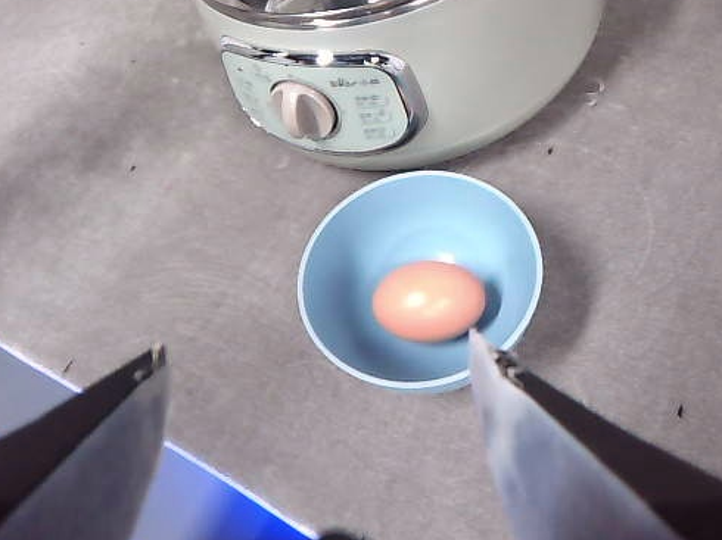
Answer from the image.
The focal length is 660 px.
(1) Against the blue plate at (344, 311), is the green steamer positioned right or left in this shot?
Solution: Right.
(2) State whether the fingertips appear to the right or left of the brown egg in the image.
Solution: Left.
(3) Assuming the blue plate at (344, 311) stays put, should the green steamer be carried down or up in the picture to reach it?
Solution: Down.
